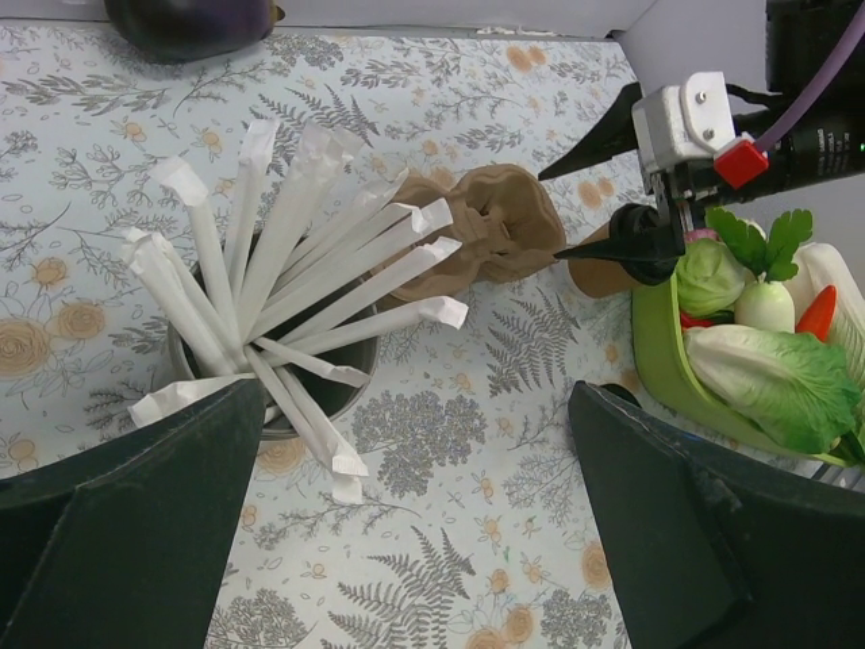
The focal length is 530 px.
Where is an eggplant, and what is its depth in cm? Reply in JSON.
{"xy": [172, 30], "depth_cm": 40.3}
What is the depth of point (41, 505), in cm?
6.4
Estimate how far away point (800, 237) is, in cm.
50.0
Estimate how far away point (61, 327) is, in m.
0.35
